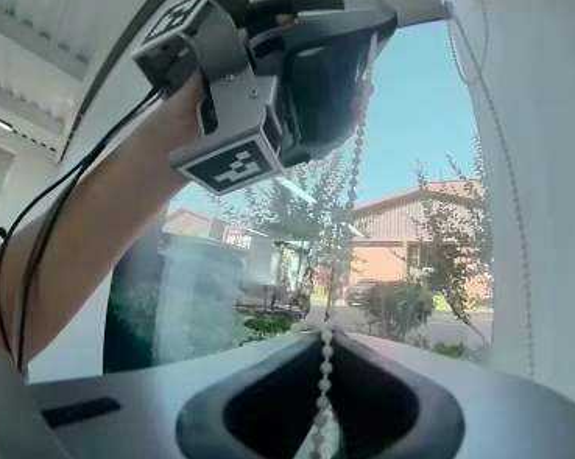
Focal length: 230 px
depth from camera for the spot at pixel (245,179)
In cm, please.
15.7
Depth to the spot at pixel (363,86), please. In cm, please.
14.2
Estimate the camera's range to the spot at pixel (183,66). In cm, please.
15.4
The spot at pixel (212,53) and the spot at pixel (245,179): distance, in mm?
81
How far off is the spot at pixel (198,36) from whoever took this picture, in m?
0.114
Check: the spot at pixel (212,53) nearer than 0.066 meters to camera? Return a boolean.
False
